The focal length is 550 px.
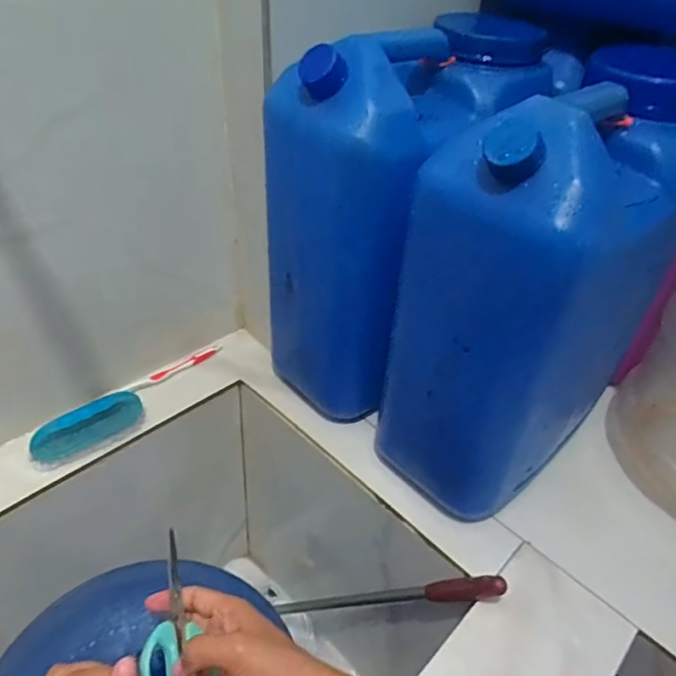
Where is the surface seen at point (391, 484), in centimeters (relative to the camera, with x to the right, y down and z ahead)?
(6.5, 17.9, 66.2)

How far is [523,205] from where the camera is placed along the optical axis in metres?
0.377

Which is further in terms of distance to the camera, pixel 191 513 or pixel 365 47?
pixel 191 513

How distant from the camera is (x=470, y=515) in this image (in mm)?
566

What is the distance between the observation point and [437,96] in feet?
1.830

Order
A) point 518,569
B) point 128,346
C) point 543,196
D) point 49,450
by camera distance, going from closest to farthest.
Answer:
1. point 543,196
2. point 518,569
3. point 49,450
4. point 128,346

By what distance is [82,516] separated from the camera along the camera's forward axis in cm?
96.3

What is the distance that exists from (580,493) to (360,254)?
1.385 ft

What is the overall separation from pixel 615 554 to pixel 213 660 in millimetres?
502

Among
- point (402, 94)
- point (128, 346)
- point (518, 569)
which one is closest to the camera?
point (402, 94)

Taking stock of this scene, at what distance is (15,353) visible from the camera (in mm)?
603

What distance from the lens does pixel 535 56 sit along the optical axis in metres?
0.605

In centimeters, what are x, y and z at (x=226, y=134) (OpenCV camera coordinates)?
(-12.8, -23.4, 64.0)

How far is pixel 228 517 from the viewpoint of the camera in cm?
95.8

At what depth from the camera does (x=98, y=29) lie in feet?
1.679

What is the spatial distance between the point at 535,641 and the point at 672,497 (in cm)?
25.5

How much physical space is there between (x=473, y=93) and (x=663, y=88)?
0.556 ft

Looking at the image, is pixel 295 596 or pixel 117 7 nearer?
pixel 117 7

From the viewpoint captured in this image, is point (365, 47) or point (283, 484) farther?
point (283, 484)

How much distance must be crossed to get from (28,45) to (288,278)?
0.989ft

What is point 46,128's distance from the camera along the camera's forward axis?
523 mm

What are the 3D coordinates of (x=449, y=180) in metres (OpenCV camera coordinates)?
(0.085, -0.118, 0.409)

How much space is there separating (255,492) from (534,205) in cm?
74.9
